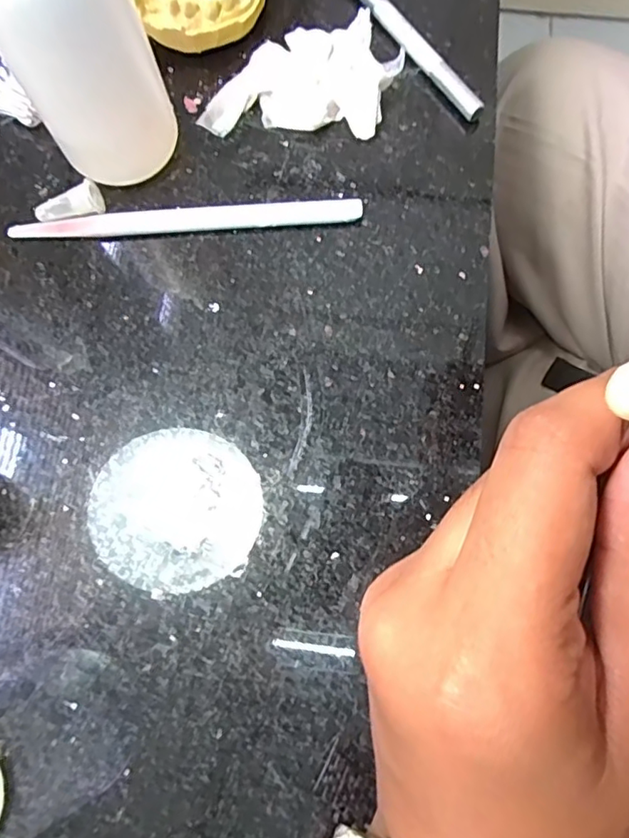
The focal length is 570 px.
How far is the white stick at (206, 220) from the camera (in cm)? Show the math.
Edges: (8, 231), (363, 209)
Actual size ≈ 14.1 cm
Size in pixels = sqrt((363 - 8)^2 + (231 - 209)^2) = 356 px
Distance = focal length * actual size / size in pixels = 570 * 14.1 / 356 = 22.6 cm
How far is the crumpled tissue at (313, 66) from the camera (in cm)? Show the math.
Edges: (198, 117), (381, 120)
Actual size ≈ 7.6 cm
Size in pixels = sqrt((381 - 198)^2 + (120 - 117)^2) = 183 px
Distance = focal length * actual size / size in pixels = 570 * 7.6 / 183 = 23.7 cm
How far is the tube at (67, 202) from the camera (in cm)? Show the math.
Edges: (33, 211), (104, 200)
Actual size ≈ 2.8 cm
Size in pixels = sqrt((104 - 33)^2 + (211 - 200)^2) = 72 px
Distance = focal length * actual size / size in pixels = 570 * 2.8 / 72 = 22.2 cm
